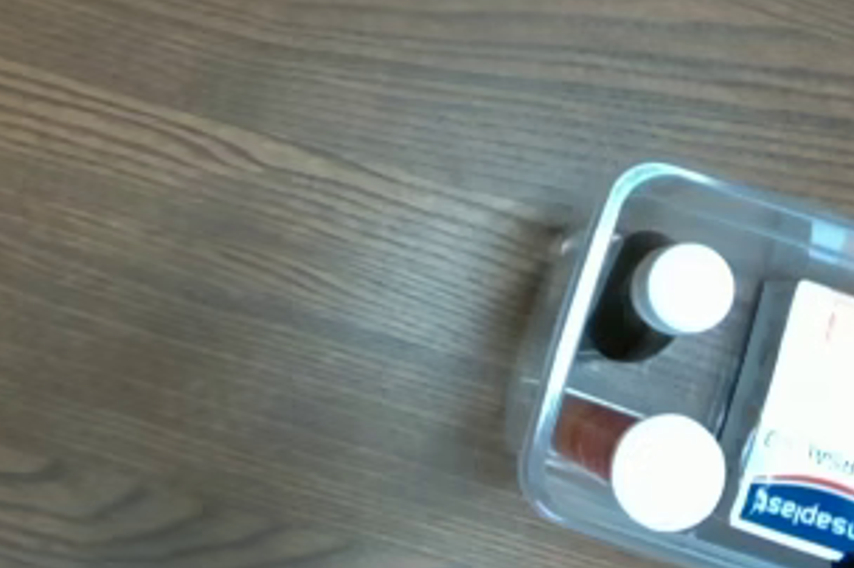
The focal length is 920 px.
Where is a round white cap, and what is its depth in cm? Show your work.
Position in the image: (667, 473)
Opposite edges: (668, 414), (668, 530)
Size in pixels = 530 − 414 = 116 px
True size ≈ 3.4 cm
Depth = focal length × true size / size in pixels = 920 × 3.4 / 116 = 27.0 cm
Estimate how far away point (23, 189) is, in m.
0.40
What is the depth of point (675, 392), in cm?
41.6
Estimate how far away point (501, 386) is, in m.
0.41
